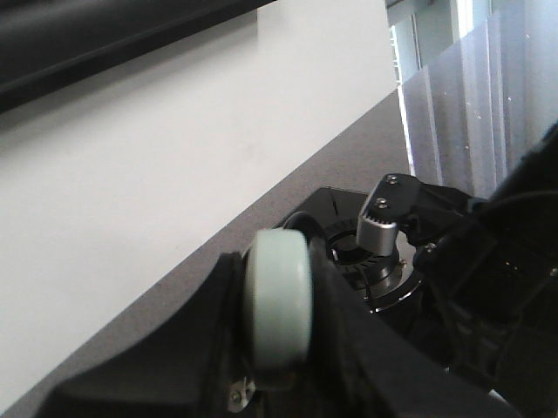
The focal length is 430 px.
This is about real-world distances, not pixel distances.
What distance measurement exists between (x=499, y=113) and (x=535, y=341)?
1.770ft

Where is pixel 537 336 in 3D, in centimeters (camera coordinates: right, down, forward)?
(23.3, 13.3, 38.9)

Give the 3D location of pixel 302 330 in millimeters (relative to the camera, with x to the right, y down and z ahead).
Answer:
(5, 32, 98)

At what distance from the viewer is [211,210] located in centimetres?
70.2

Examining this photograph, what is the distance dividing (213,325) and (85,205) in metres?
0.526

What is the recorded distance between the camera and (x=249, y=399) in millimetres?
113

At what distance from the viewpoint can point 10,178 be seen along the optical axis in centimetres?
48.4

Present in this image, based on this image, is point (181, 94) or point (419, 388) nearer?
point (419, 388)

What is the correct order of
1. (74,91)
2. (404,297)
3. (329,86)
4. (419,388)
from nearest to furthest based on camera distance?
(419,388) < (404,297) < (74,91) < (329,86)

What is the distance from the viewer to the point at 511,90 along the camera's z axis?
2.882 ft

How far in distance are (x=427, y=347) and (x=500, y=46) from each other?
106.8 cm

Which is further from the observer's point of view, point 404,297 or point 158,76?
point 158,76

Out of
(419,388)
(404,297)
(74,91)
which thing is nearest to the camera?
(419,388)

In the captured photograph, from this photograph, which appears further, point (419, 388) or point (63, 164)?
point (63, 164)

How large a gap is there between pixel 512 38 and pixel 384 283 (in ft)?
3.242

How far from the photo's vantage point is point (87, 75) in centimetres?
46.9

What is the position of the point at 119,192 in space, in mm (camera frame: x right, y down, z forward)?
(-217, 3, 580)

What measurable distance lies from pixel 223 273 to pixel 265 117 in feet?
2.179

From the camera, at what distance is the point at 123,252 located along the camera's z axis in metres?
0.601

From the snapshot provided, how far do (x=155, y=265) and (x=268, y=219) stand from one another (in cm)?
19.5

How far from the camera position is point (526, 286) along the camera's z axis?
254 mm

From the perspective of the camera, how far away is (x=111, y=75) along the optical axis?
0.543m

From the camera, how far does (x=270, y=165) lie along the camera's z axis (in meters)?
0.786
